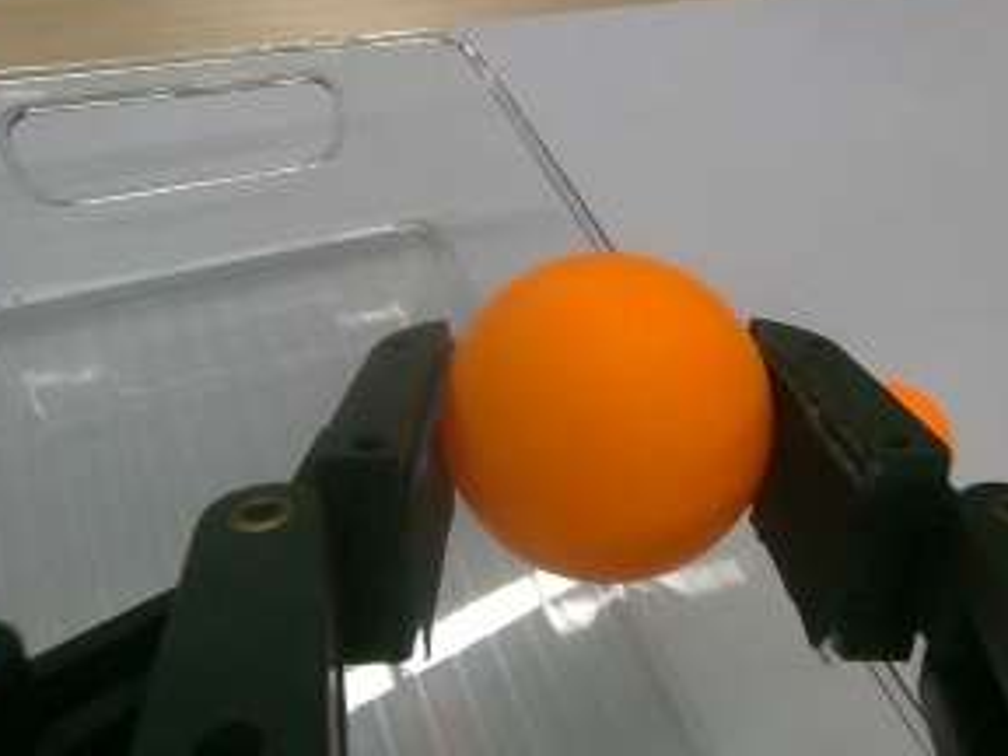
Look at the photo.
Teleop here, how wide is the orange ping-pong ball at column 610, row 397 so I can set the jaws in metres? Return JSON.
=> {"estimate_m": 0.033}
Let me know the depth of the orange ping-pong ball at column 610, row 397. (Unit: metres) Return JSON.
=> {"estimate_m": 0.070}
